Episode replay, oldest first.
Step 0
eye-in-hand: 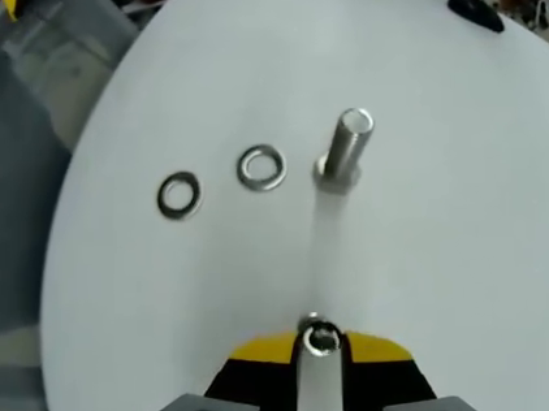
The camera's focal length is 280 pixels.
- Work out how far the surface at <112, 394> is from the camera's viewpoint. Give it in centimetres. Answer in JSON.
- {"estimate_cm": 14}
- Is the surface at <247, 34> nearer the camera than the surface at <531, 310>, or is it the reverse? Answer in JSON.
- {"estimate": "surface at <531, 310>"}
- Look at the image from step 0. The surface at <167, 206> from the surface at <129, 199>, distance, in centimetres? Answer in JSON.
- {"estimate_cm": 4}
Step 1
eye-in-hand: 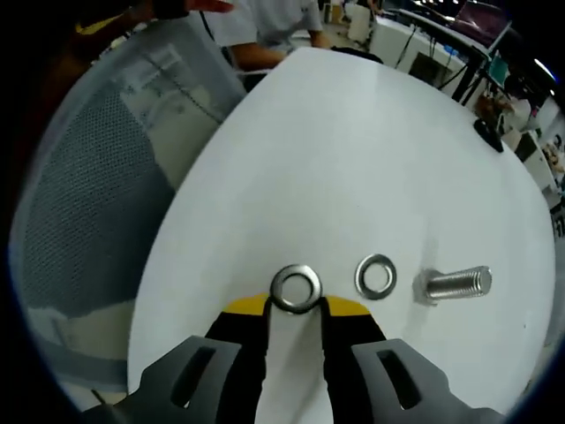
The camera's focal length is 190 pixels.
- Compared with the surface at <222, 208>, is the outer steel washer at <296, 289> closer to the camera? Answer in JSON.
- {"estimate": true}
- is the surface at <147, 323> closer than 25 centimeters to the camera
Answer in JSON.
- {"estimate": true}
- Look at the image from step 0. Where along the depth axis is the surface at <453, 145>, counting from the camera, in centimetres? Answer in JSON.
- {"estimate_cm": 20}
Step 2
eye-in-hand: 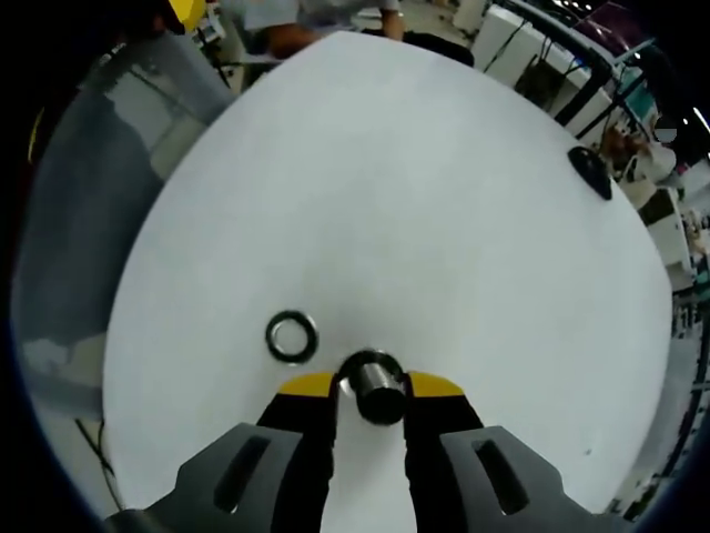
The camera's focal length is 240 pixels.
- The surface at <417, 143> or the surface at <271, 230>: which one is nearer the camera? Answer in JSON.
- {"estimate": "surface at <271, 230>"}
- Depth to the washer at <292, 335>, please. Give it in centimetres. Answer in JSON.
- {"estimate_cm": 14}
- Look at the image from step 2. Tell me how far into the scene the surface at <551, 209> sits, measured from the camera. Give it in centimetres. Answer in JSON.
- {"estimate_cm": 18}
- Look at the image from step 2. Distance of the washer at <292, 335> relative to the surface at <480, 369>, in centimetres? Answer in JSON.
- {"estimate_cm": 13}
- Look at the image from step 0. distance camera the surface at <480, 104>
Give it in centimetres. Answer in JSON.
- {"estimate_cm": 21}
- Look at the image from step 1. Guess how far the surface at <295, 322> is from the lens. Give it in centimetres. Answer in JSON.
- {"estimate_cm": 11}
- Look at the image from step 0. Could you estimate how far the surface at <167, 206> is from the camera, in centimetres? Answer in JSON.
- {"estimate_cm": 19}
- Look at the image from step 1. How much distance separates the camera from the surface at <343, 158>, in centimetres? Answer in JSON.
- {"estimate_cm": 16}
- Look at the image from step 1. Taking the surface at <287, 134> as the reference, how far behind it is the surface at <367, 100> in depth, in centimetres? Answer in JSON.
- {"estimate_cm": 3}
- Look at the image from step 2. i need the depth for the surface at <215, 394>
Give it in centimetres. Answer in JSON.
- {"estimate_cm": 12}
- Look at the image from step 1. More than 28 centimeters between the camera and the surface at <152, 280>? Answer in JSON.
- {"estimate": false}
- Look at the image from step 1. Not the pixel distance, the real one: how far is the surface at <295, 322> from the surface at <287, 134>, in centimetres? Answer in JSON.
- {"estimate_cm": 17}
